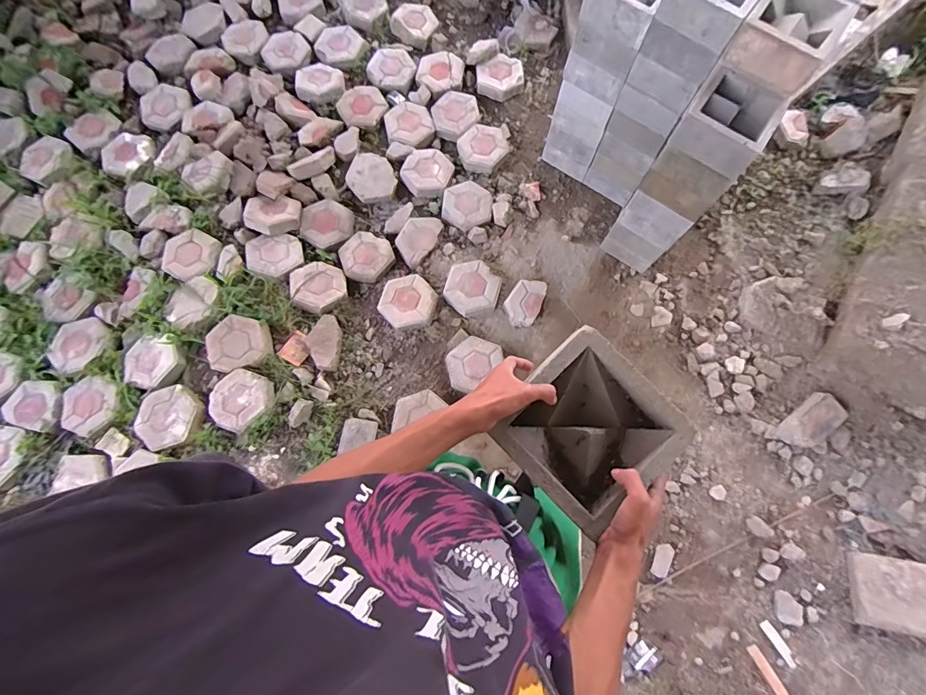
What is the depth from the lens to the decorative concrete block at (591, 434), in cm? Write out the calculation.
Edge pixels: (547, 357), (664, 476)
Actual span parallel to the image plane: about 22.3 cm
Span in pixels = sqrt((664 - 547)^2 + (476 - 357)^2) = 167 px
Focal length: about 430 px
Distance from the camera = focal length * actual span / span in pixels = 430 * 22.3 / 167 = 57.4 cm
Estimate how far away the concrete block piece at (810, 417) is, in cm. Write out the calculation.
Edge pixels: (785, 443), (835, 397)
Actual span parallel to the image plane: about 23.3 cm
Span in pixels = sqrt((835 - 785)^2 + (443 - 397)^2) = 68 px
Distance from the camera = focal length * actual span / span in pixels = 430 * 23.3 / 68 = 147.3 cm
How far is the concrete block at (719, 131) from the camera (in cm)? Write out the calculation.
Edge pixels: (751, 79), (702, 165)
Actual span parallel to the image plane: about 25.3 cm
Span in pixels = sqrt((751 - 702)^2 + (165 - 79)^2) = 99 px
Distance from the camera = focal length * actual span / span in pixels = 430 * 25.3 / 99 = 109.9 cm
